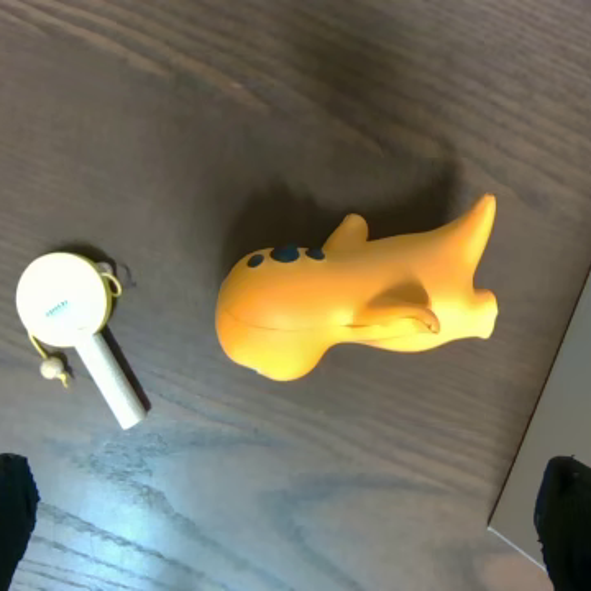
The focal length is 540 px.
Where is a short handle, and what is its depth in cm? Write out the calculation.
Location: (94, 350)
Edges: (87, 340), (135, 423)
Apparent size = sqrt((135 - 87)^2 + (423 - 340)^2) = 96 px
Physical size ≈ 5.1 cm
Distance from the camera = focal length * physical size / apparent size = 540 * 5.1 / 96 = 28.7 cm
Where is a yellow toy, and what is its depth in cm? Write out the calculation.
Location: (381, 294)
Edges: (217, 319), (477, 263)
Apparent size = sqrt((477 - 217)^2 + (319 - 263)^2) = 266 px
Physical size ≈ 13.0 cm
Distance from the camera = focal length * physical size / apparent size = 540 * 13.0 / 266 = 26.4 cm
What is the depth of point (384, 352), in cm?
31.3
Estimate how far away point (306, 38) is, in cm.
31.9
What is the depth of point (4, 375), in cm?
29.0
